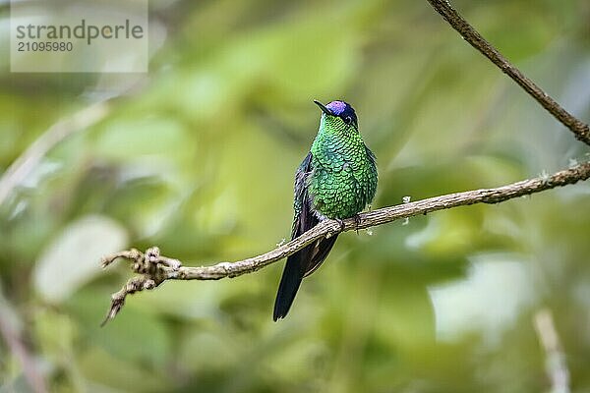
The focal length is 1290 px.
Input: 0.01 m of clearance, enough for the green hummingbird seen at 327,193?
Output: nope
